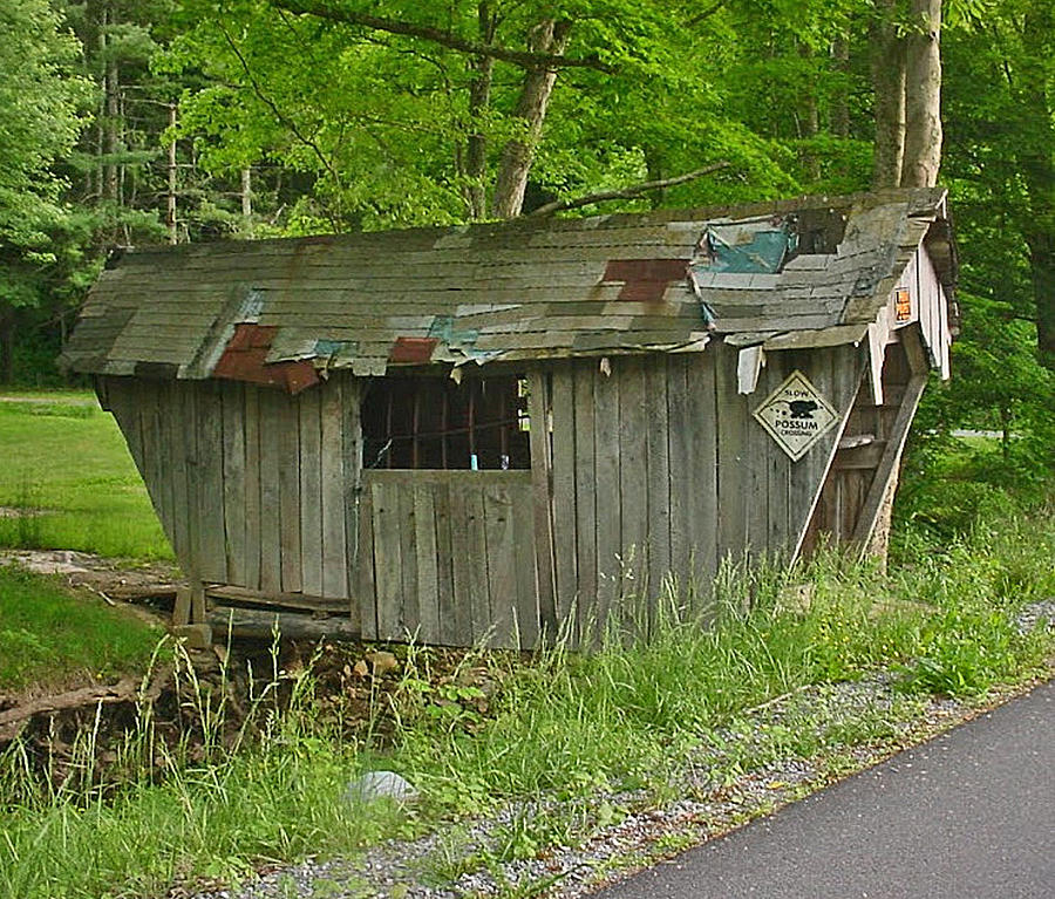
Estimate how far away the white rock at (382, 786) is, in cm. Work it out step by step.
Endpoints: (348, 788), (415, 789)
True size ≈ 26.8 cm
Apparent size = √((415 − 348)² + (789 − 788)²) = 67 px
Focal length ≈ 1340 px
Distance from the camera = focal length × true size ÷ apparent size = 1340 × 26.8 ÷ 67 = 536.0 cm
